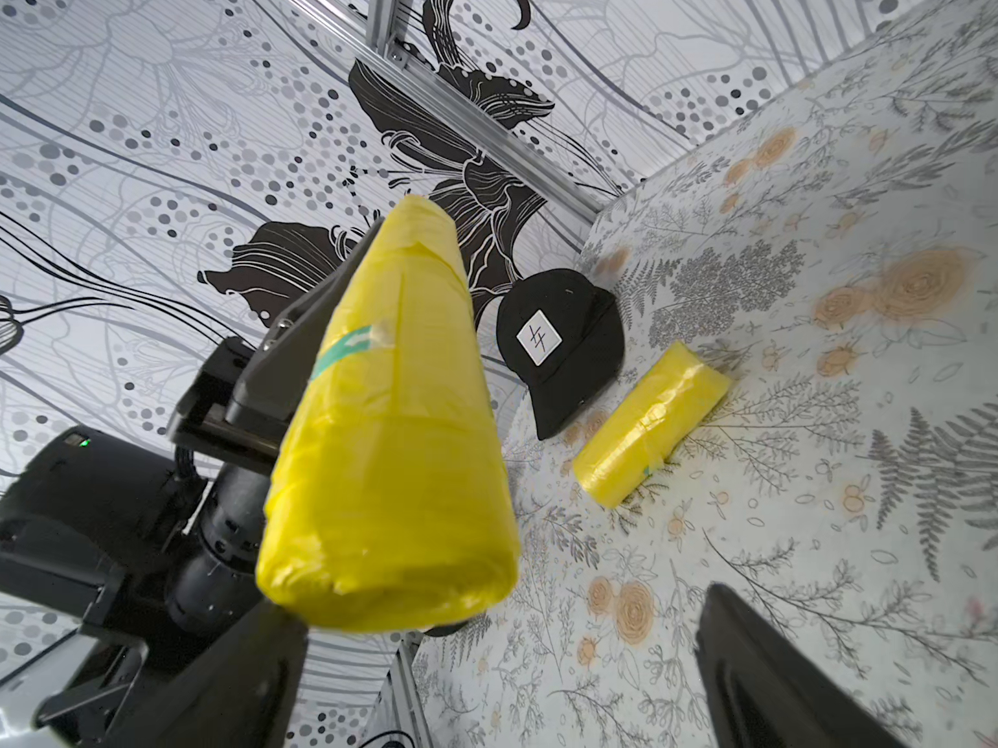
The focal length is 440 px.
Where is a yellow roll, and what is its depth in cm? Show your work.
Position in the image: (678, 393)
Edge pixels: (588, 493), (704, 363)
Size in pixels = sqrt((704 - 588)^2 + (493 - 363)^2) = 174 px
Physical size: about 13.3 cm
Depth = focal length * physical size / size in pixels = 440 * 13.3 / 174 = 33.6 cm
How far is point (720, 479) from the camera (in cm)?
30.4
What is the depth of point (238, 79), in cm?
60.5
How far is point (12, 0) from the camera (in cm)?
51.9
